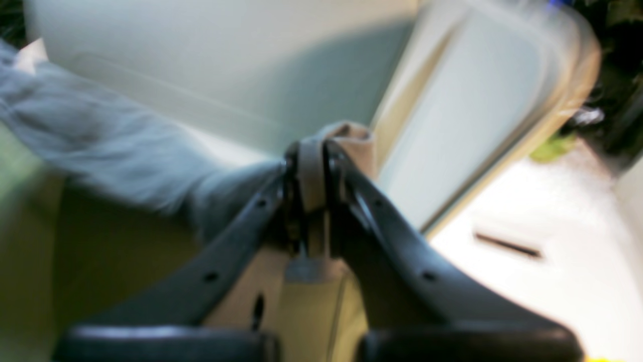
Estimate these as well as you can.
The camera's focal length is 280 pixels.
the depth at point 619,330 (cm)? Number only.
67.4
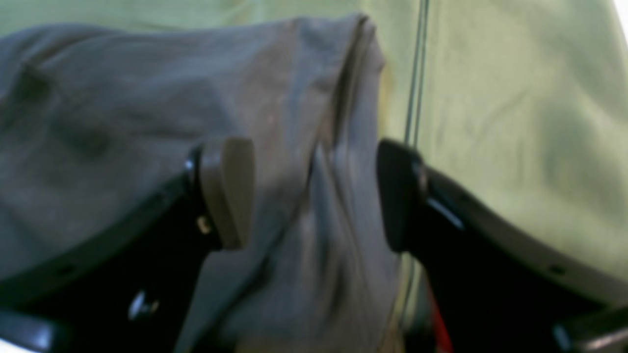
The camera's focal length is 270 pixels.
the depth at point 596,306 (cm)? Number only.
4.2
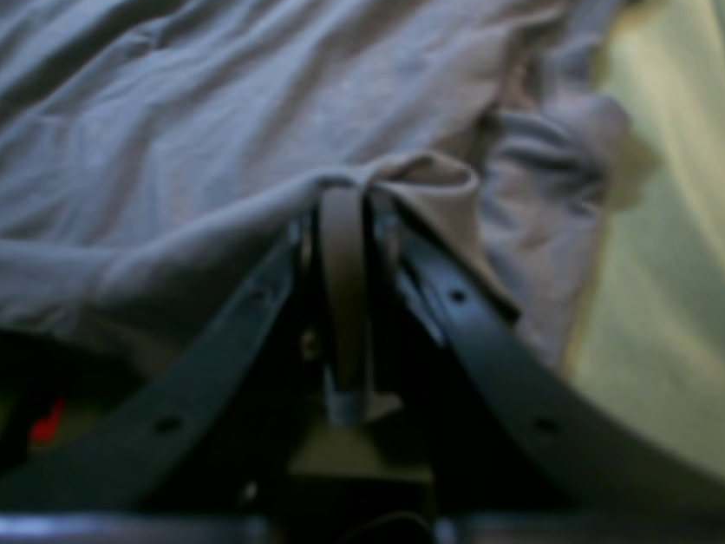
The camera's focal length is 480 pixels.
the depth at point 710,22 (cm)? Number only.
24.8
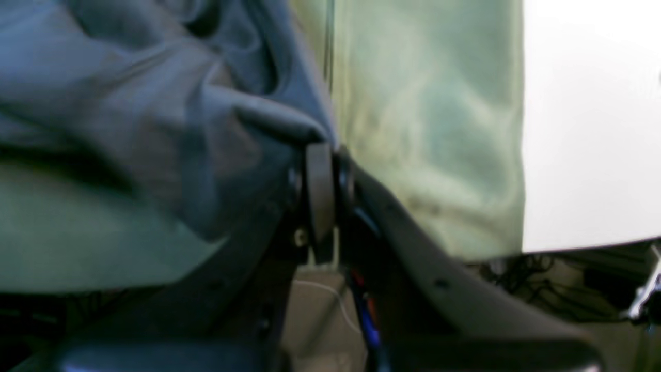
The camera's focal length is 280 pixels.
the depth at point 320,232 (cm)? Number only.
9.9
